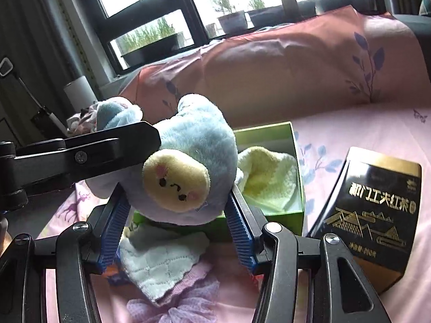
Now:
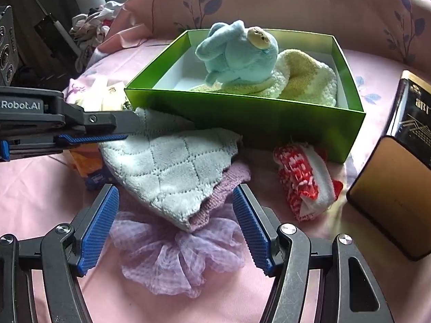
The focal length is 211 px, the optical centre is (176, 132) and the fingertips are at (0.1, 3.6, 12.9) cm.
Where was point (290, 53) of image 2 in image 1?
[252, 151]
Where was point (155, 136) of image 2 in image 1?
[149, 246]
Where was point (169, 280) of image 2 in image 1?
out of view
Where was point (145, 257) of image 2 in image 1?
out of view
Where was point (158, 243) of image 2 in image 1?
[159, 315]
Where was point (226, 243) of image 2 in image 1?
[199, 311]
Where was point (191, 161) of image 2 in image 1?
[167, 263]
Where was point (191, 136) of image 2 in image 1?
[171, 245]
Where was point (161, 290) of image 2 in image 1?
out of view
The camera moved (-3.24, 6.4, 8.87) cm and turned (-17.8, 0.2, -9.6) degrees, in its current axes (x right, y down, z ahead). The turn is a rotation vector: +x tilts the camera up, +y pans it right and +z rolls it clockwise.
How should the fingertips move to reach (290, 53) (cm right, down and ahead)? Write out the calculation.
Match in image 1: (252, 151)
Lens distortion: too large to triangulate
Depth ≈ 24.4 cm
Right of the camera ≈ 15.6 cm
Down from the camera ≈ -10.8 cm
From the fingertips = (right, down, depth) - fingertips = (15.6, -10.8, 24.4) - (0.1, 3.6, 12.9) = (15.5, -14.4, 11.5) cm
Would the fingertips close on that exact spot? no
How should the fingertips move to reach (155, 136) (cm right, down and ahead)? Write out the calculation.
Match in image 1: (149, 246)
Lens distortion: too large to triangulate
Depth ≈ 22.5 cm
Right of the camera = (x - centre x) · depth / focal length = (155 - 176) · 22.5 / 211 = -2.2 cm
Down from the camera = (y - centre y) · depth / focal length = (136 - 132) · 22.5 / 211 = 0.4 cm
From the fingertips = (right, down, depth) - fingertips = (-2.2, 0.4, 22.5) - (0.1, 3.6, 12.9) = (-2.3, -3.2, 9.6) cm
Would the fingertips close on that exact spot? no
